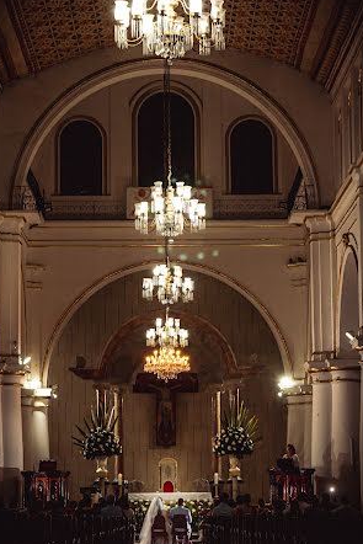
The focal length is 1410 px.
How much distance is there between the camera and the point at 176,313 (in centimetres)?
3303

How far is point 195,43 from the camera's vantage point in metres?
27.8

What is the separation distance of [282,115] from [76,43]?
14.1ft

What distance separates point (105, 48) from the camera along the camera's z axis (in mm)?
28378

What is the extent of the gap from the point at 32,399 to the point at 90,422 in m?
3.74

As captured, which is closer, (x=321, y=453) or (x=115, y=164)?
(x=321, y=453)

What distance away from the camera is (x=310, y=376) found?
28.9m

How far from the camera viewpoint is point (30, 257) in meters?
31.3

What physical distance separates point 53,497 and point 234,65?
9369mm

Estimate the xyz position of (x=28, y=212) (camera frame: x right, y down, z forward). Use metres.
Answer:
(-2.97, -1.16, 27.32)

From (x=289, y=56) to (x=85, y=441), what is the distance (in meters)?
10.1

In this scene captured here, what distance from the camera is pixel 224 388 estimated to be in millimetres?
33518

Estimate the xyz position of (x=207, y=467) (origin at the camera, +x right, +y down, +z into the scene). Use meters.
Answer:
(0.63, 4.75, 34.34)

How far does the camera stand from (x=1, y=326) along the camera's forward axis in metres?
27.5

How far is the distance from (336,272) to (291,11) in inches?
204

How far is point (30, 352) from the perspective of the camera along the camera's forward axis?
30618 mm

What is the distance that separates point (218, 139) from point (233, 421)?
6.56 meters

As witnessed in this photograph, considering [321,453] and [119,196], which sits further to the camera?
[119,196]

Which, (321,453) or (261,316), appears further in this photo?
(261,316)

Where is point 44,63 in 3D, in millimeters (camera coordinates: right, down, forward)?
(-2708, -4135, 27753)

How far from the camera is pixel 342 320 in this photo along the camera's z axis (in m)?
26.9
